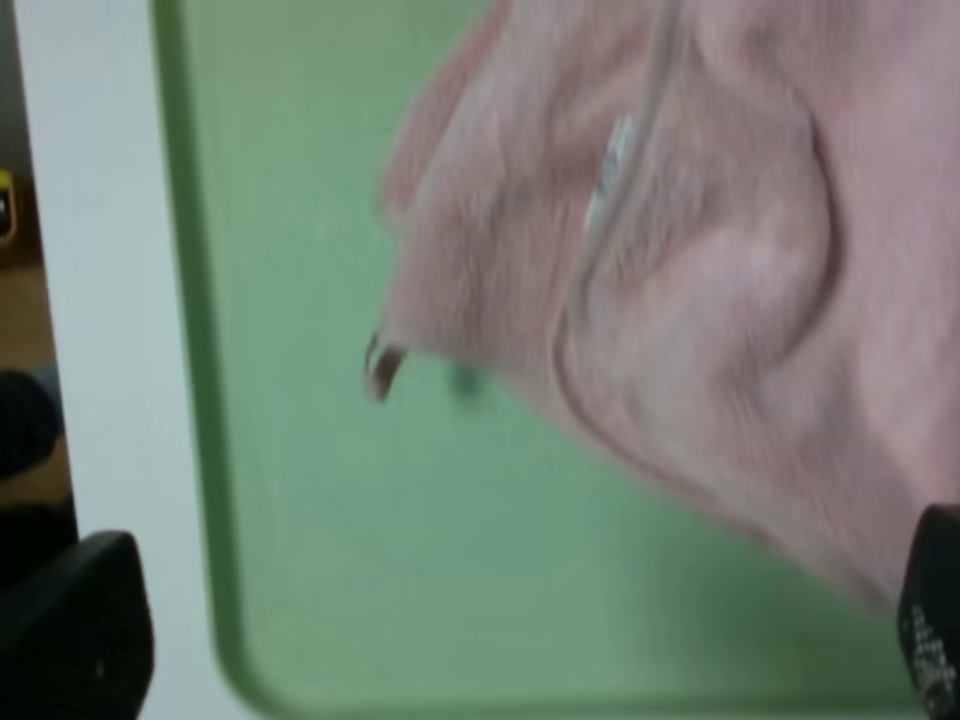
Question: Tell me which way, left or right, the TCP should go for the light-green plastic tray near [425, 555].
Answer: Should be left.

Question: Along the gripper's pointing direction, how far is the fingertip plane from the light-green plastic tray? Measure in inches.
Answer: Approx. 6.2 in.

